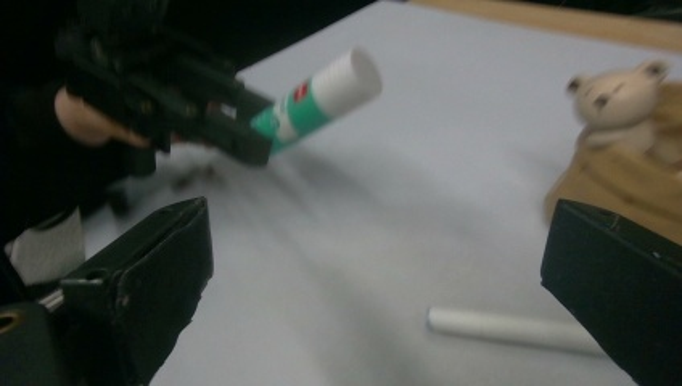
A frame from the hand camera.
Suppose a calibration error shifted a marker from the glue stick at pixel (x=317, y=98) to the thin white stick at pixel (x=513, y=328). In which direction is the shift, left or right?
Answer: right
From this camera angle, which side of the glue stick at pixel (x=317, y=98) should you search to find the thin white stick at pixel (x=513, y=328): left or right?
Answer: right
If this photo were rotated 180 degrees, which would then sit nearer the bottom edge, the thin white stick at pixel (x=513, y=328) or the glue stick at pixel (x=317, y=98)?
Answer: the glue stick
